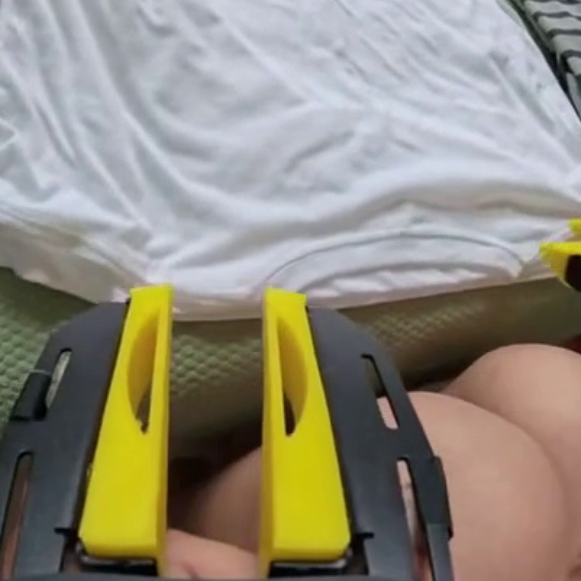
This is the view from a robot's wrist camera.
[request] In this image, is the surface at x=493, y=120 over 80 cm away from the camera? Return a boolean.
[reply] False
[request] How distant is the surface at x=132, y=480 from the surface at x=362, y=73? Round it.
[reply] About 34 cm.
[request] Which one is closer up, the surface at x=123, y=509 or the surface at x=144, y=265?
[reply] The surface at x=123, y=509.
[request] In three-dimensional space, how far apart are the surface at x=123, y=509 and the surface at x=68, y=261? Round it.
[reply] About 18 cm.
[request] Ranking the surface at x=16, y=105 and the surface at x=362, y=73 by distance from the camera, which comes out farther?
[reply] The surface at x=362, y=73.
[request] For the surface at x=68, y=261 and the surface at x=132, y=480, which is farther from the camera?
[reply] The surface at x=68, y=261.
